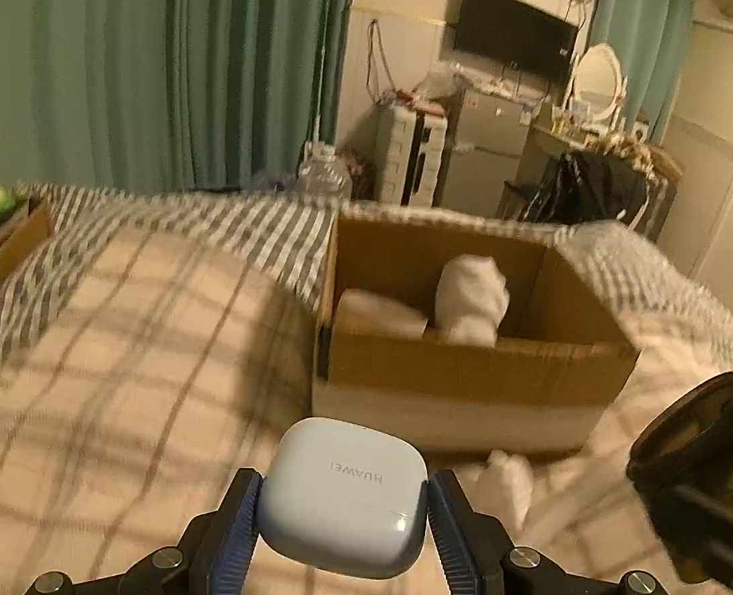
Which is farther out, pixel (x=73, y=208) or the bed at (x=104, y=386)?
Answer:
pixel (x=73, y=208)
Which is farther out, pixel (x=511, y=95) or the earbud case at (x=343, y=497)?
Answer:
pixel (x=511, y=95)
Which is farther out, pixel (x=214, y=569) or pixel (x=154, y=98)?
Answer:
pixel (x=154, y=98)
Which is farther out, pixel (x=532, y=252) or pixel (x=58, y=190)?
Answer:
pixel (x=58, y=190)
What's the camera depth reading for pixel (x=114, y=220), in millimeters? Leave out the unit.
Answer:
372
